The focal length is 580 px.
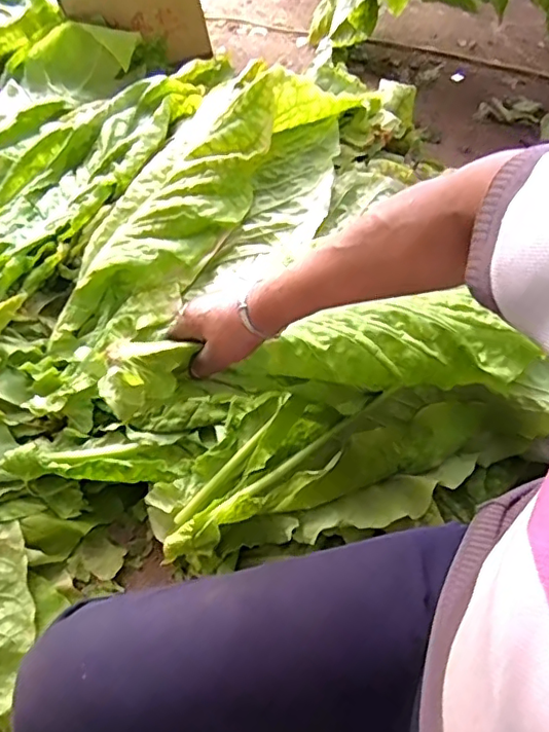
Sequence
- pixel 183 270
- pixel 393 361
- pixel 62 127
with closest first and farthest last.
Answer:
pixel 393 361 < pixel 183 270 < pixel 62 127

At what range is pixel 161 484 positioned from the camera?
810 mm

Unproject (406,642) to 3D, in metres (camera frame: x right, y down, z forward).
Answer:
(0.093, 0.193, 0.405)

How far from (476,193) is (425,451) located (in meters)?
0.428

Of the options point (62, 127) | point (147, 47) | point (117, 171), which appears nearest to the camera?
point (117, 171)

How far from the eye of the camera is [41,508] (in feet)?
2.902

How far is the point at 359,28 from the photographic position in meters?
1.407

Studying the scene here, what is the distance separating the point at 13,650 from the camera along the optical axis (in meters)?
0.800

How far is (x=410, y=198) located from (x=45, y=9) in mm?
1504

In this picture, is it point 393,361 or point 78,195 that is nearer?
point 393,361

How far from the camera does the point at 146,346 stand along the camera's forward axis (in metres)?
0.509

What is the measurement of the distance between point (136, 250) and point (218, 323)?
46.4 centimetres

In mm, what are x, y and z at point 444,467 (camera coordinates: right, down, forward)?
(208, 123, 700)

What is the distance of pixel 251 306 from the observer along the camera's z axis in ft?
1.611

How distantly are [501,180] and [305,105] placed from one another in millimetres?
681

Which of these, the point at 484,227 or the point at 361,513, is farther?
the point at 361,513

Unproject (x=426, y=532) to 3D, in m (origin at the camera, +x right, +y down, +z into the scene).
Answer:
(0.128, 0.139, 0.485)

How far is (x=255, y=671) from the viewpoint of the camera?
38.5 cm

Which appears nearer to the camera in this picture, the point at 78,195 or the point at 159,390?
the point at 159,390

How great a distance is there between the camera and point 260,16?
5.526 feet

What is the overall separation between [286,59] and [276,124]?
0.740 m

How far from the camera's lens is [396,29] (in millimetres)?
1594

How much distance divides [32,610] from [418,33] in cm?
164.8
